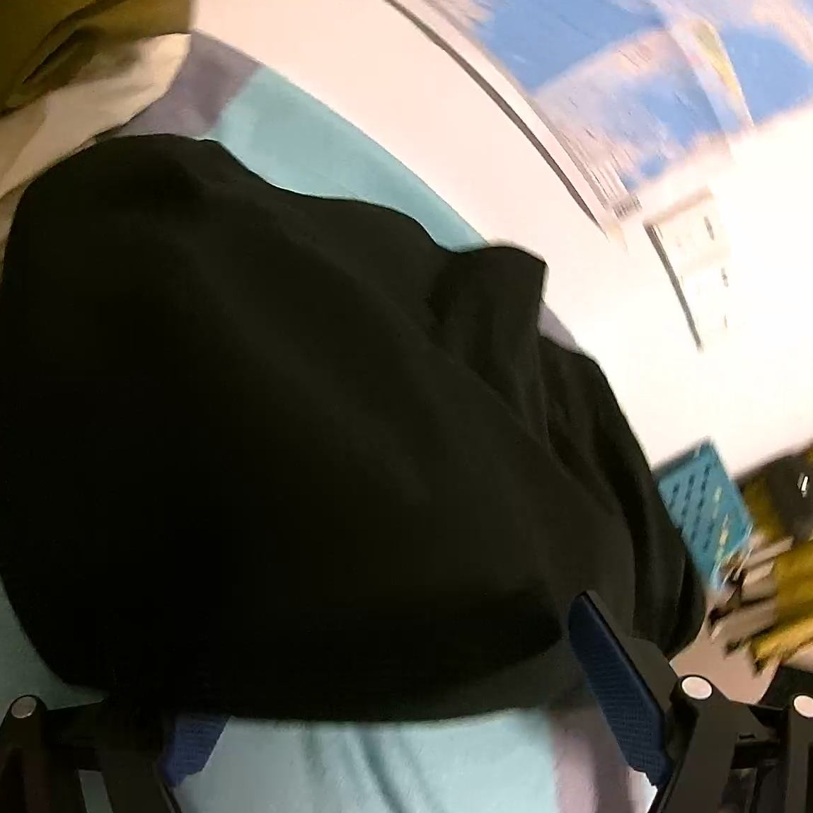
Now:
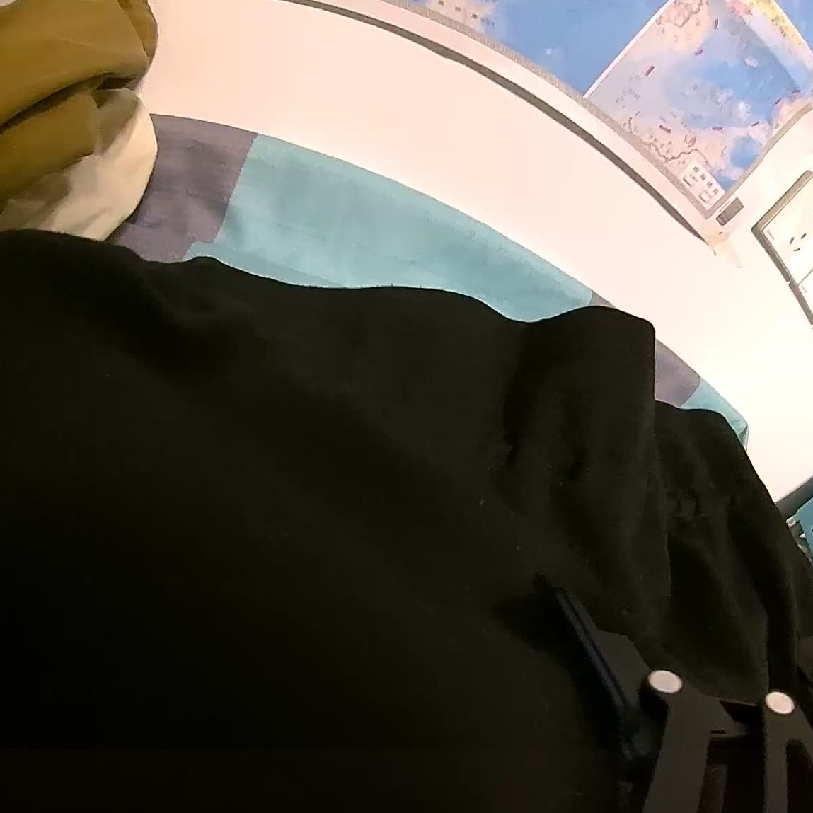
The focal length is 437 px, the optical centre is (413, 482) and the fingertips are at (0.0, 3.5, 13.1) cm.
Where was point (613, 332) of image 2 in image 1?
[514, 261]
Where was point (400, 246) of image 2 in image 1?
[348, 179]
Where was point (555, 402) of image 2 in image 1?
[471, 294]
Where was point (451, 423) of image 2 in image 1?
[397, 288]
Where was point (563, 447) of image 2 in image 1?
[476, 328]
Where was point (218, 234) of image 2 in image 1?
[207, 134]
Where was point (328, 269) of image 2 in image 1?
[293, 182]
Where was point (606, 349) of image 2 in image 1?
[508, 270]
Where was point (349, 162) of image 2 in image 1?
[328, 106]
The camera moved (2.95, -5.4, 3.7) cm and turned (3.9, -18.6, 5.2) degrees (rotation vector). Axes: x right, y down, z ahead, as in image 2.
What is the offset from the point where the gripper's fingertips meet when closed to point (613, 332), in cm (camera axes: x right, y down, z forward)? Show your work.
Match in image 1: (514, 261)
Lens distortion: too large to triangulate
Depth ≈ 15.4 cm
Right of the camera ≈ 7.9 cm
Down from the camera ≈ -6.0 cm
Offset = (right, down, depth) − fingertips = (7.9, -6.0, 15.4) − (0.0, 3.5, 13.1) = (7.9, -9.5, 2.3) cm
Between the fingers? no
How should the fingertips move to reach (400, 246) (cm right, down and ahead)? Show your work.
Match in image 1: (348, 179)
Lens distortion: too large to triangulate
Depth ≈ 23.9 cm
Right of the camera ≈ -0.8 cm
Down from the camera ≈ -14.4 cm
Offset = (right, down, depth) − fingertips = (-0.8, -14.4, 23.9) − (0.0, 3.5, 13.1) = (-0.8, -17.9, 10.8) cm
Between the fingers? no
